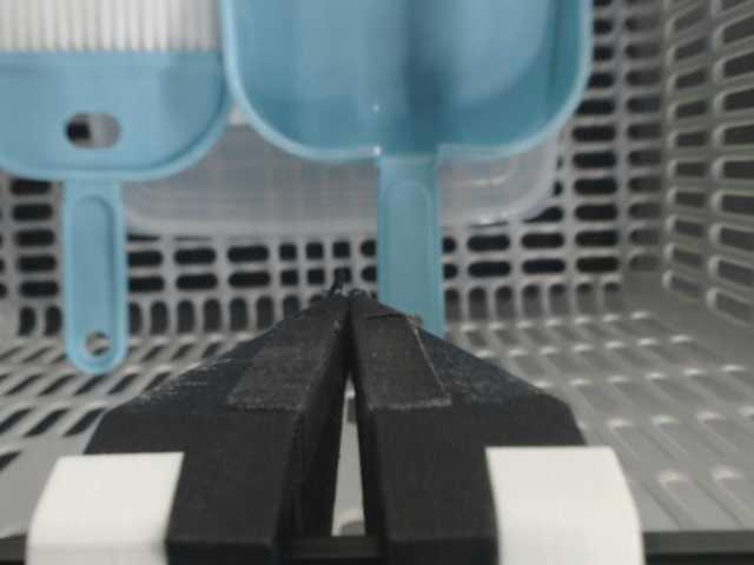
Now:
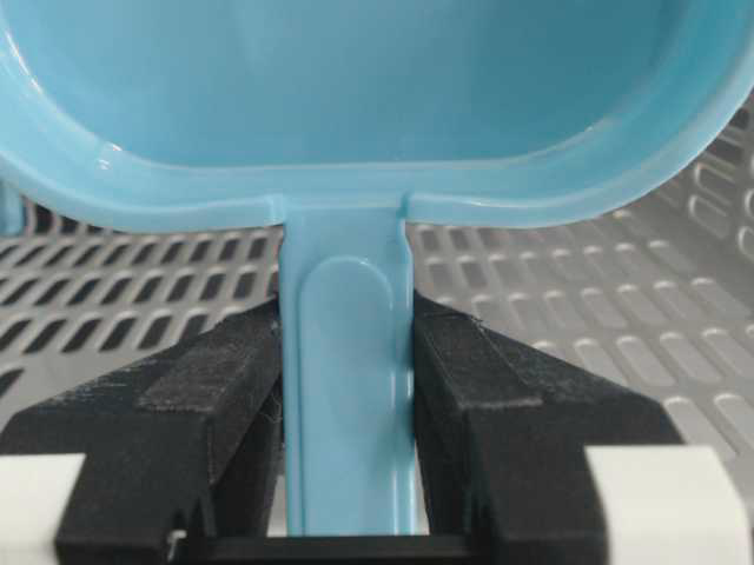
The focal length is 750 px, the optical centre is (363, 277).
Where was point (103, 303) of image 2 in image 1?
[115, 391]
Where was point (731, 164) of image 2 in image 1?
[743, 250]
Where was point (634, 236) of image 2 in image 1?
[652, 331]
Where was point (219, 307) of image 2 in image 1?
hidden
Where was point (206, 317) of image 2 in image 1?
hidden
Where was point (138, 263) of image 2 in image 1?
[152, 358]
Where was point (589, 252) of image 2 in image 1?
[609, 346]
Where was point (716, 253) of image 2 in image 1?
[738, 339]
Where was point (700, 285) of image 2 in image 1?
[725, 370]
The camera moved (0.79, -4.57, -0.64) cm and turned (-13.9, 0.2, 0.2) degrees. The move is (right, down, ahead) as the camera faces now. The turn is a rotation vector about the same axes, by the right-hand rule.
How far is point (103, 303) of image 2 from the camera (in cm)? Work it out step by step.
Match in image 1: (115, 391)
Lens distortion: small
Without the rotation = (115, 391) rotated by (13.9, -0.2, -0.2) degrees = (114, 209)
Disparity in y = 209 − 303 = -94 px
Pixels from centre = 209 − 277 = -68 px
Depth = (focal length × move down − pixels from centre × move ahead) / disparity = (750 × (-4.57) − (-68) × (-0.64)) / (-94) = (-3427.5 − 43.52) / (-94) = -3471.02 / (-94) = 36.9 cm
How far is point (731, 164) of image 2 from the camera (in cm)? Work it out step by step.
Match in image 1: (743, 250)
Lens distortion: small
Without the rotation = (743, 250) rotated by (13.9, -0.2, -0.2) degrees = (754, 61)
Disparity in y = 61 − 164 = -103 px
Pixels from centre = 61 − 277 = -216 px
Depth = (focal length × move down − pixels from centre × move ahead) / disparity = (750 × (-4.57) − (-216) × (-0.64)) / (-103) = (-3427.5 − 138.24) / (-103) = -3565.74 / (-103) = 34.6 cm
